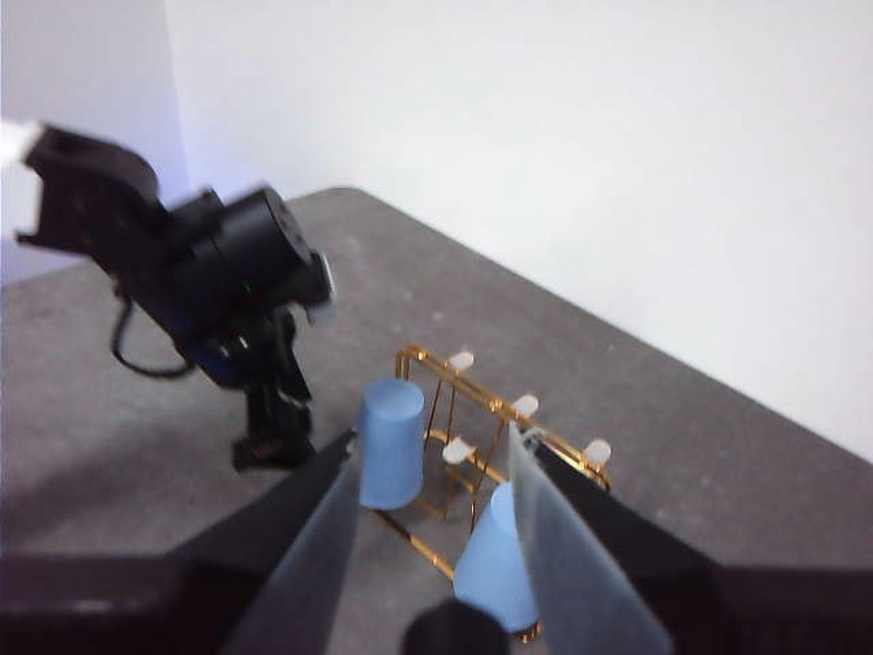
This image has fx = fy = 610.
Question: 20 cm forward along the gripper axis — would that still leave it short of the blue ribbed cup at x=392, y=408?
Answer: yes

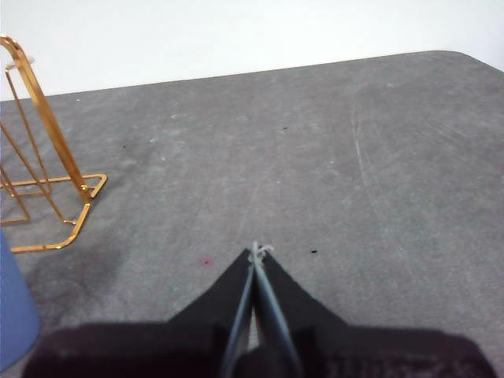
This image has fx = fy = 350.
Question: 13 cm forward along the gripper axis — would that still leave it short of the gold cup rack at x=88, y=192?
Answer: yes

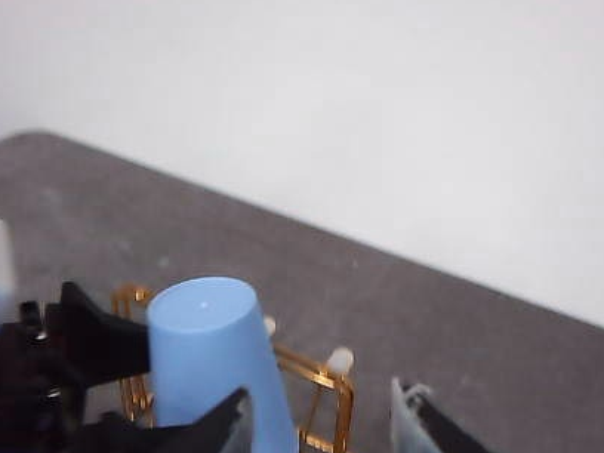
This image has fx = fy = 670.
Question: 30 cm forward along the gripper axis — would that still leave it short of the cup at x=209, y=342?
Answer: no

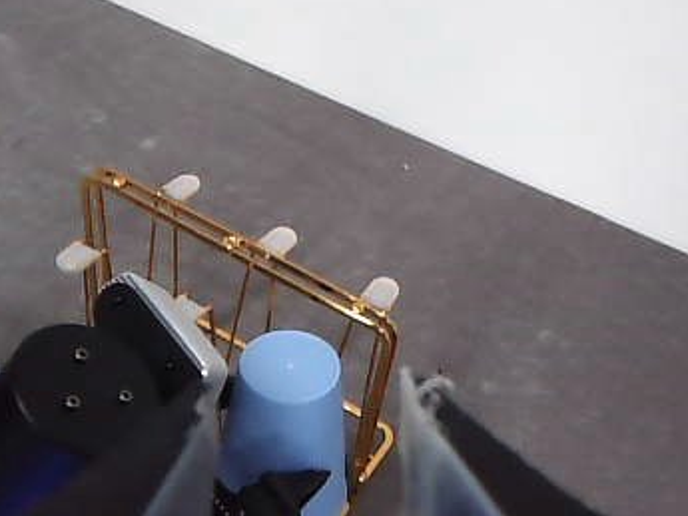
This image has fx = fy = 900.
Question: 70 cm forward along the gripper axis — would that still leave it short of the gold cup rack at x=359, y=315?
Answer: no

